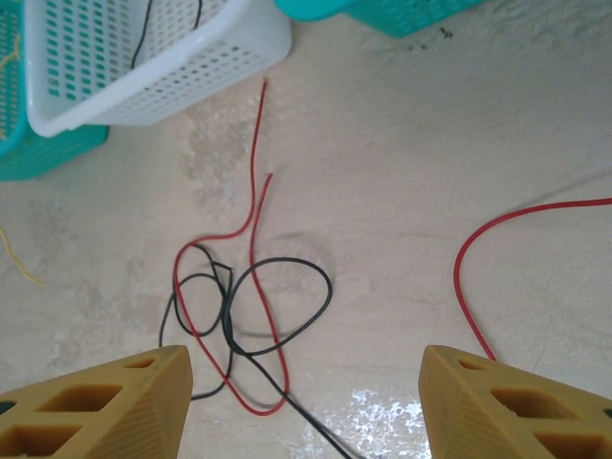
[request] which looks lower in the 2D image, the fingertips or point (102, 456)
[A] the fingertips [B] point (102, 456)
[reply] B
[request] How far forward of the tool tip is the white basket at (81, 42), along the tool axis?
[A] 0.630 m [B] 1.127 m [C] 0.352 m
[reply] C
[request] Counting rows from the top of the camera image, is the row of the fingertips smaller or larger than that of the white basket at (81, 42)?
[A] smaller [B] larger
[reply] B
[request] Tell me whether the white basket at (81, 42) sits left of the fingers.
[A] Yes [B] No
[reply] A
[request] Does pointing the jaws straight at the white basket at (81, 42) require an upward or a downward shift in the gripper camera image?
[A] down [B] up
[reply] B
